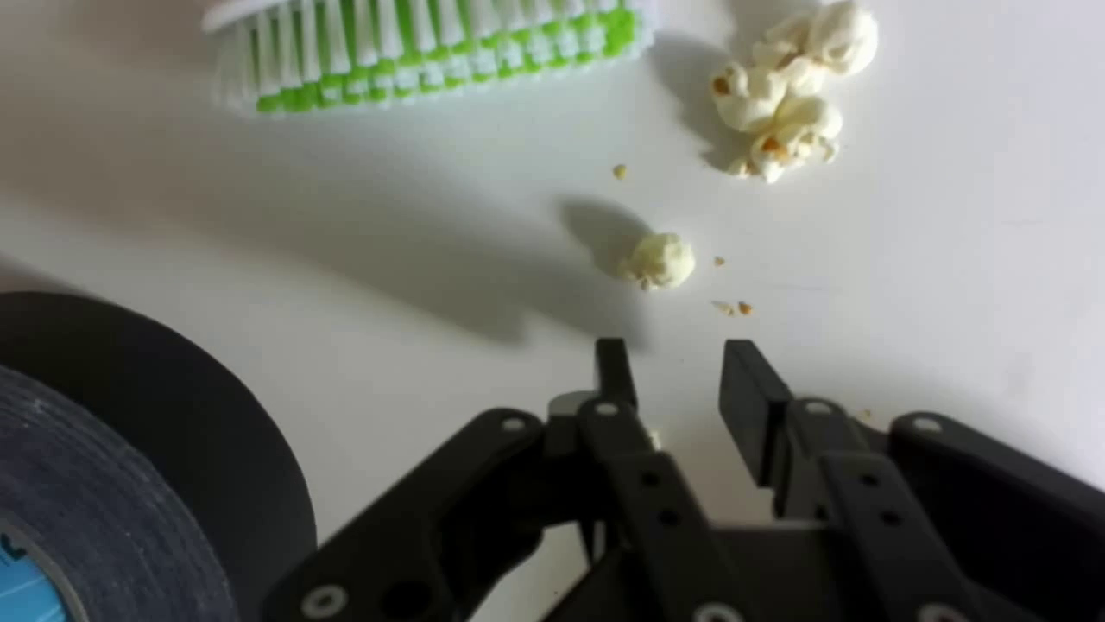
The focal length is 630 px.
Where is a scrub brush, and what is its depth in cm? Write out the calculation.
Location: (316, 54)
Edges: (218, 57), (631, 57)
Size in the image = 631 − 218 = 413 px
Physical size ≈ 9.6 cm
Distance from the camera = focal length × physical size ÷ size in the image = 630 × 9.6 ÷ 413 = 14.6 cm
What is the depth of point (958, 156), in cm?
17.1
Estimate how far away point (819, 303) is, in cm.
18.1
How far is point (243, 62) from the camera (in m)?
0.143
